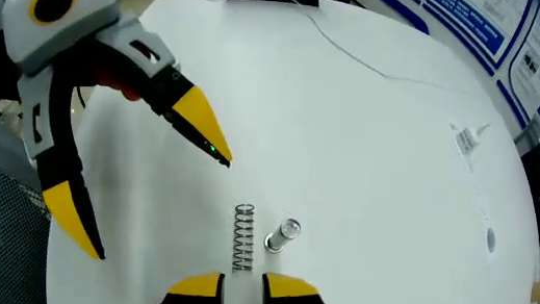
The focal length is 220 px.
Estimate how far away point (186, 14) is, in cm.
36.2
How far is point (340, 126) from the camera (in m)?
0.23
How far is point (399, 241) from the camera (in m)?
0.17
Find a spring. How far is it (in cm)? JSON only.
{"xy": [243, 218], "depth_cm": 17.8}
